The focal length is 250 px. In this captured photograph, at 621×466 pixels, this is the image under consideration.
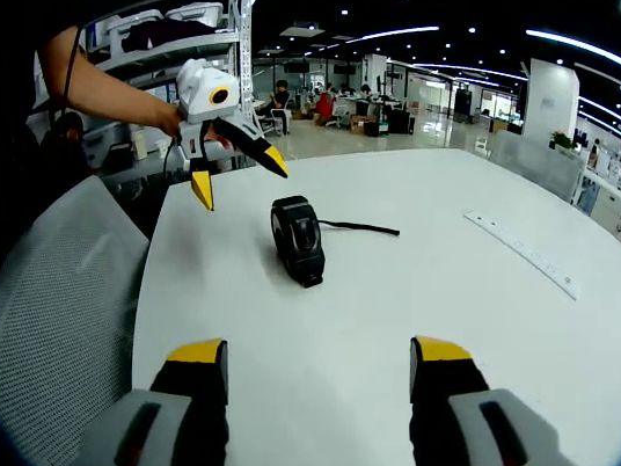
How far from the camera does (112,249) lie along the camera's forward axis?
0.28m

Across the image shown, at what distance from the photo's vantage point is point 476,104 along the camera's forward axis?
4457 millimetres

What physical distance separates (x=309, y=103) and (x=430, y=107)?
9.459ft

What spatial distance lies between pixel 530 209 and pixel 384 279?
0.53m

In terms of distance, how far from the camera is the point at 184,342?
218 mm

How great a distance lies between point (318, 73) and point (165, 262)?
5992mm

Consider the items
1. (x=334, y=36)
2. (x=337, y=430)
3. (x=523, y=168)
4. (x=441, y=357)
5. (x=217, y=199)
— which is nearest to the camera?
(x=441, y=357)

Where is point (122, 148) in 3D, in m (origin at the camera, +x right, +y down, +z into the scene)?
(-0.959, -0.411, 0.918)

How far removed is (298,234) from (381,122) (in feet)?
15.80

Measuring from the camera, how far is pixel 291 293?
28.1 cm

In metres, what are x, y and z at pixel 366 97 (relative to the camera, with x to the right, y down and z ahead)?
(1.167, -2.856, 4.542)

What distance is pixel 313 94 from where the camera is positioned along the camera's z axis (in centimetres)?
497.1

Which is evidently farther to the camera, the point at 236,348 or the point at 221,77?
the point at 221,77

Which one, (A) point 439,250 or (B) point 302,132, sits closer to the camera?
(A) point 439,250

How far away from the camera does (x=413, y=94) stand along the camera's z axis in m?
4.82

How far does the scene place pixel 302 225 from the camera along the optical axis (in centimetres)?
27.3

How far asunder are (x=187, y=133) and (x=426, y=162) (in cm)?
70.2

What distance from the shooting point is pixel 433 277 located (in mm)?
293

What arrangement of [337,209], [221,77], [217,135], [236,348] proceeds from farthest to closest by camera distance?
[337,209], [217,135], [221,77], [236,348]

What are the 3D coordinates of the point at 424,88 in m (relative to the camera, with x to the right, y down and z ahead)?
(2.690, -3.434, 4.656)

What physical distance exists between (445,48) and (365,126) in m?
3.12

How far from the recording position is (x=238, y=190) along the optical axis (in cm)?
52.7

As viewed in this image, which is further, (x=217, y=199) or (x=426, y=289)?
(x=217, y=199)
